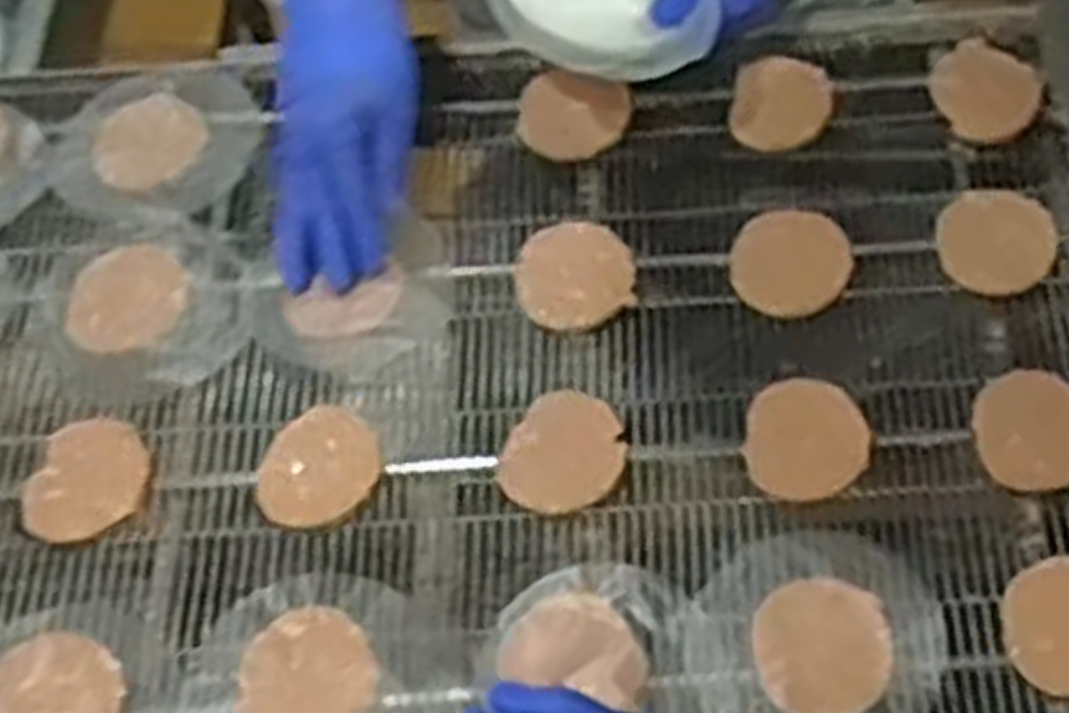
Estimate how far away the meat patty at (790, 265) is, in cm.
77.8
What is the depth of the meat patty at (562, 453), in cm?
71.8
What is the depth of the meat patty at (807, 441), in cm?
72.1
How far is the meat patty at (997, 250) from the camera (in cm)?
77.7
